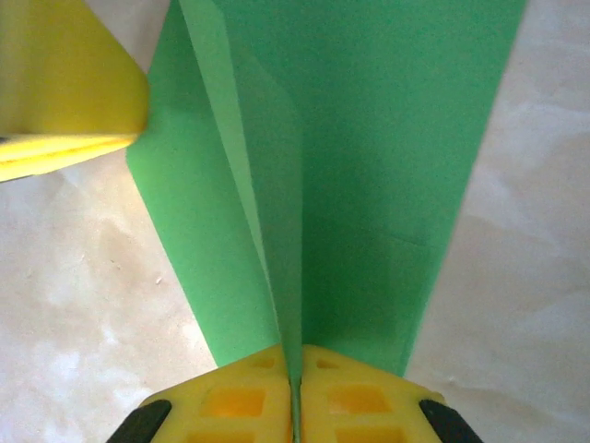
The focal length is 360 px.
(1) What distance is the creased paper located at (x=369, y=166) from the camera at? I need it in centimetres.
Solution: 8.9 cm
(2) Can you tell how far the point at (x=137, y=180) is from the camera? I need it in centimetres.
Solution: 11.4 cm
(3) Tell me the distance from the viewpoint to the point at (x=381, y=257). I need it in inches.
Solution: 3.5 in
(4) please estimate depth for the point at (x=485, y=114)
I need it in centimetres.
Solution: 8.3 cm
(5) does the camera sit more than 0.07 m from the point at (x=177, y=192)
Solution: Yes
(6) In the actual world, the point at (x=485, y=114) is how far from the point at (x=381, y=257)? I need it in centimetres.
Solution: 4.1 cm
